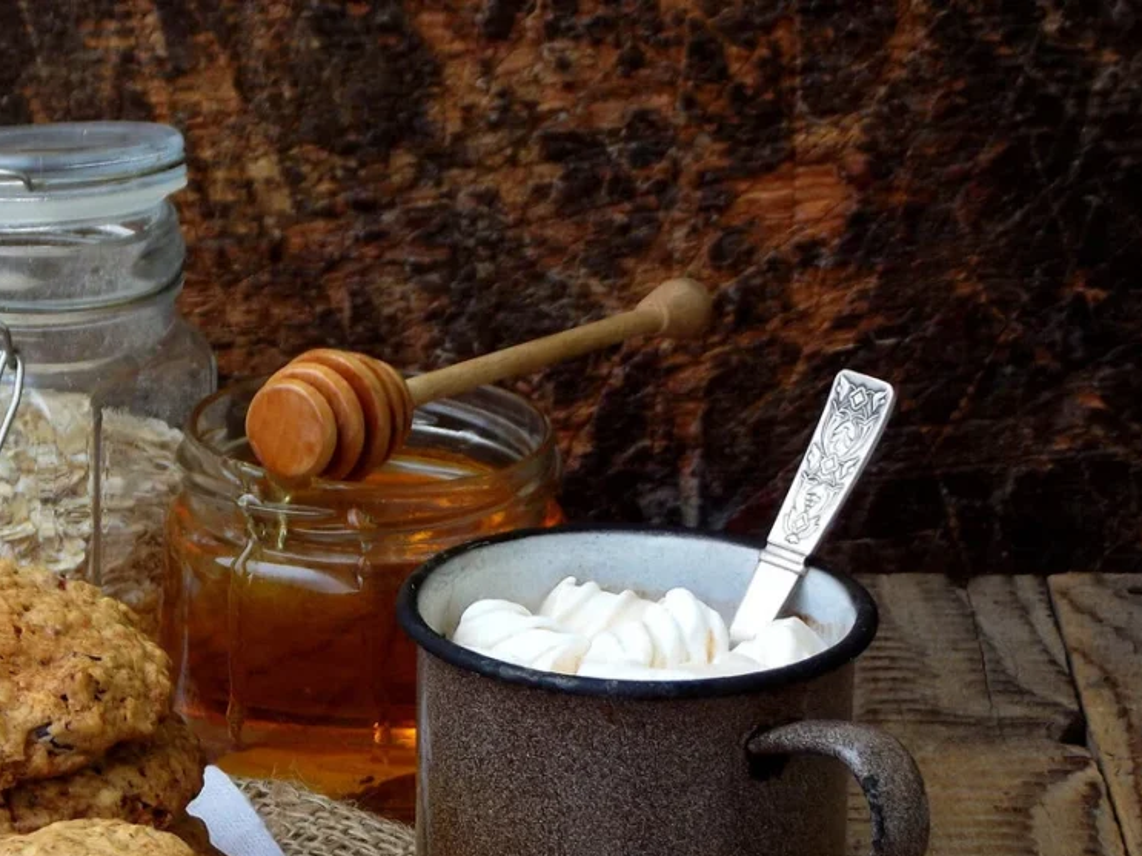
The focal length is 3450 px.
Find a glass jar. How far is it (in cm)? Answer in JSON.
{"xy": [31, 357], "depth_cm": 91.8}
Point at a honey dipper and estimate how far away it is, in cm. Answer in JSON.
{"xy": [385, 400], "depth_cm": 85.8}
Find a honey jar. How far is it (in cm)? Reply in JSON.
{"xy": [331, 586], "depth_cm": 88.4}
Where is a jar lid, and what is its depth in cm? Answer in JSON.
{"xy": [48, 172], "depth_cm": 90.6}
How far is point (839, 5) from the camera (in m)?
0.995
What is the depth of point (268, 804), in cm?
88.4
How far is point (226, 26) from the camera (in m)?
1.015
